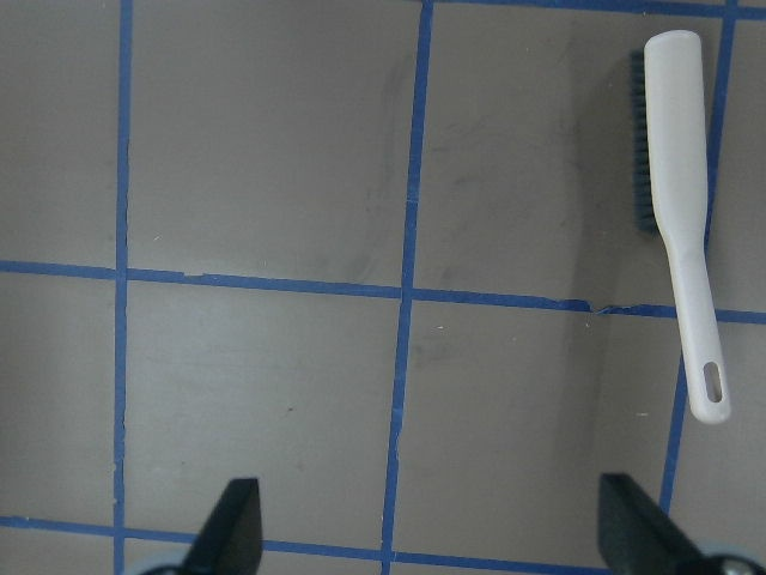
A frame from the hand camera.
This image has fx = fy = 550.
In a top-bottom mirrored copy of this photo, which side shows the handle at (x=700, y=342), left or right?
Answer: Right
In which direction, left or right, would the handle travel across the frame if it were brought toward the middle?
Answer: Left
